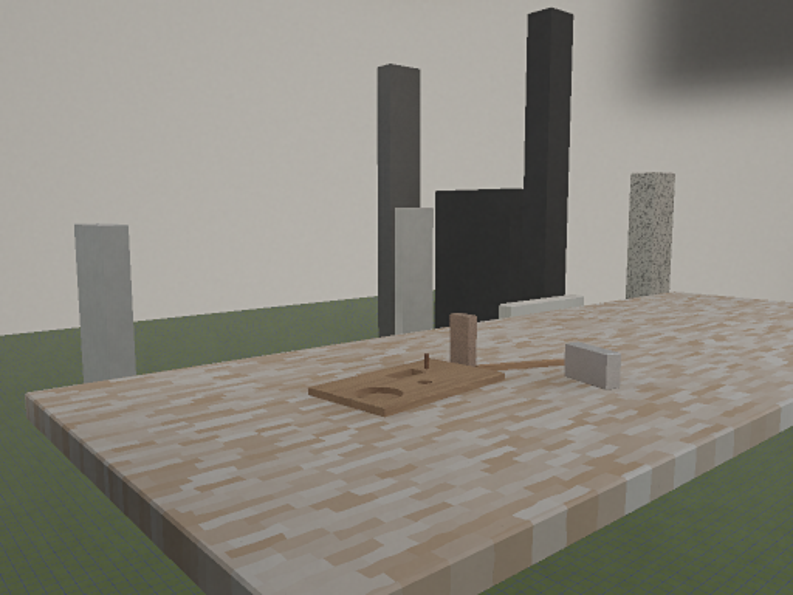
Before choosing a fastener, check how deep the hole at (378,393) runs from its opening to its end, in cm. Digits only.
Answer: 0.7
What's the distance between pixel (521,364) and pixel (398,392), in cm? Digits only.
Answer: 19.6
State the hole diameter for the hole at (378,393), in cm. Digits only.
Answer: 5.0
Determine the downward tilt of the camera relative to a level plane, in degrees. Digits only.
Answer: 7
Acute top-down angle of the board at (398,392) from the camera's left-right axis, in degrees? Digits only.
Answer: 46
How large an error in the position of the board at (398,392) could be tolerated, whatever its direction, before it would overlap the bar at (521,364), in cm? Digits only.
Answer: 1.0
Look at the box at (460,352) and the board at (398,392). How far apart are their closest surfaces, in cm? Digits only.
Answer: 0.8
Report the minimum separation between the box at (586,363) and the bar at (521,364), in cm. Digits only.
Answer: 4.5
